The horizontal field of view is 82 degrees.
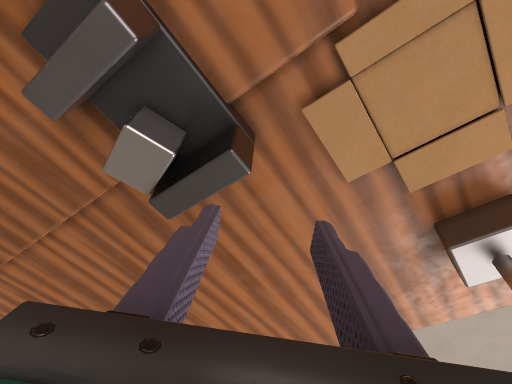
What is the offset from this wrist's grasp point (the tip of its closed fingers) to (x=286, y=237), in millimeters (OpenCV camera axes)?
(49, 58, 336)

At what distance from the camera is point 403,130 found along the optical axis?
39.9 centimetres

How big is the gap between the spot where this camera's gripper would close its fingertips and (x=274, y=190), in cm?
27.5

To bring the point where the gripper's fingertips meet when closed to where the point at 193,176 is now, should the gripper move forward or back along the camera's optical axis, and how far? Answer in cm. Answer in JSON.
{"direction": "forward", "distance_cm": 14.1}

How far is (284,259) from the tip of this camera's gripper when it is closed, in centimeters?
39.1

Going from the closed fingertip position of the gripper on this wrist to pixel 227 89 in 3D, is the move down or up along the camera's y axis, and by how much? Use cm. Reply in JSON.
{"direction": "up", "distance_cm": 15.1}

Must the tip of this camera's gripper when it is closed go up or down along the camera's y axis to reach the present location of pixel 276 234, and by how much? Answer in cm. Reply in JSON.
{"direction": "down", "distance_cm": 5.2}

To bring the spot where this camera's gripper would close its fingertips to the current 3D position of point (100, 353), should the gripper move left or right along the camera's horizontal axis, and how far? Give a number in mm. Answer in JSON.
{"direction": "left", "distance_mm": 40}

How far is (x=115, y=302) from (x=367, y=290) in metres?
0.731

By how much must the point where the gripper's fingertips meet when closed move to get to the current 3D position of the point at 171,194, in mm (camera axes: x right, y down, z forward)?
(-111, -23, 159)

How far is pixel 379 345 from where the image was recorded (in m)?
0.093

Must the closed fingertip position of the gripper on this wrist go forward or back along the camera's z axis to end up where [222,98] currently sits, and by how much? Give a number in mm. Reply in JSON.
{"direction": "forward", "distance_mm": 162}

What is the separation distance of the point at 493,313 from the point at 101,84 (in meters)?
2.593

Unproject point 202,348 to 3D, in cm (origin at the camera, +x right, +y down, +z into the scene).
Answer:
(-1.2, 3.5, 6.7)

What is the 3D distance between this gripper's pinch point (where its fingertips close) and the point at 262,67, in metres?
0.220

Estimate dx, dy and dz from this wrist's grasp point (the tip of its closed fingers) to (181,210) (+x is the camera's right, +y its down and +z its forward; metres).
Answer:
(-0.103, -0.002, 0.174)

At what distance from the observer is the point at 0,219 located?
0.524 m

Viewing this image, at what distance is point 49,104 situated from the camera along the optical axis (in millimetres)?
302

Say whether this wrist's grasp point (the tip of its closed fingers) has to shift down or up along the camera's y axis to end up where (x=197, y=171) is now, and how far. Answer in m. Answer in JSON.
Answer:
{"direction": "up", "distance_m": 0.049}

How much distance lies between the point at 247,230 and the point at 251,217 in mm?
33
